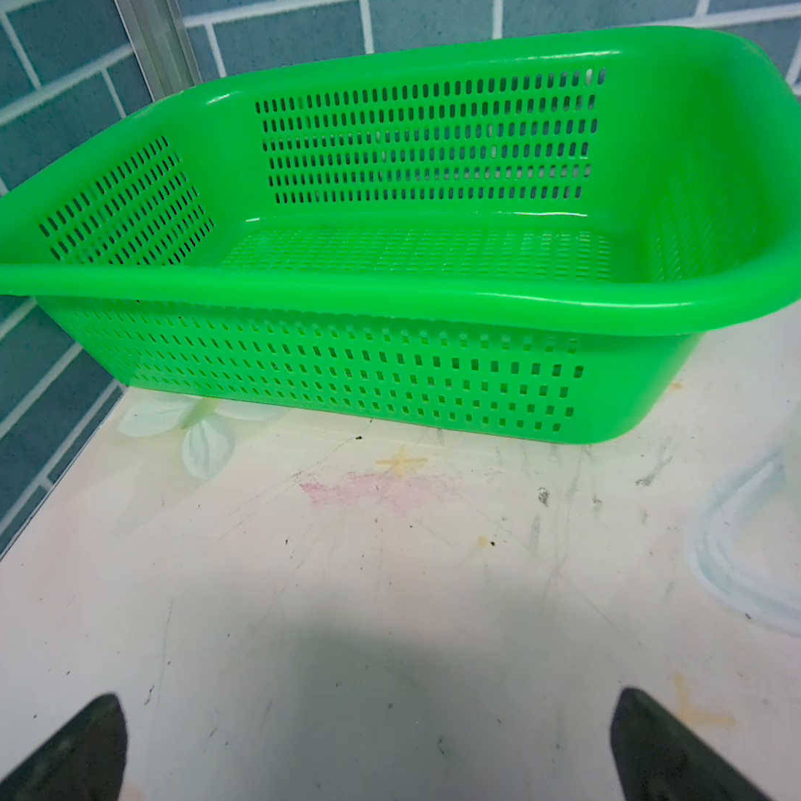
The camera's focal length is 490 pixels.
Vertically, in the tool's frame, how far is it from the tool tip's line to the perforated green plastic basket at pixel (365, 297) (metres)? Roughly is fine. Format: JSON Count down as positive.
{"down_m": -0.05}
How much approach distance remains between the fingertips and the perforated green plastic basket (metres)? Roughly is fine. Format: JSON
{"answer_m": 0.10}
